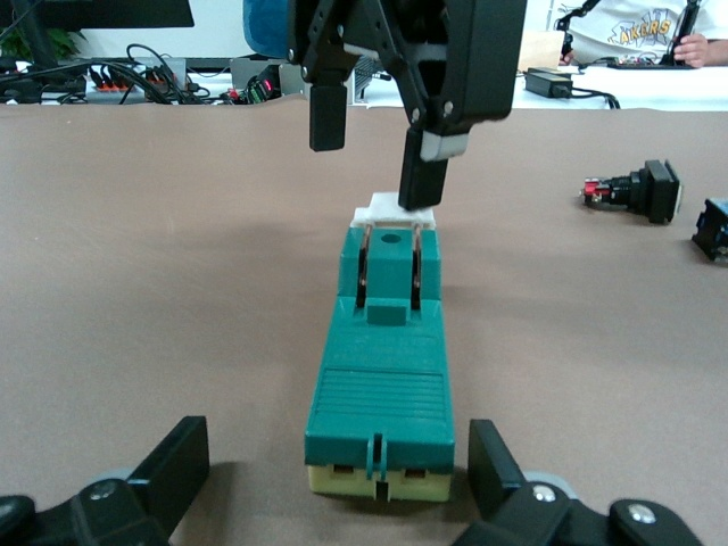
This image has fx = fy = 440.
What is the distance that the fingertips are from the load switch?
A) 0.9 in B) 1.7 in C) 3.2 in D) 6.2 in
Answer: B)
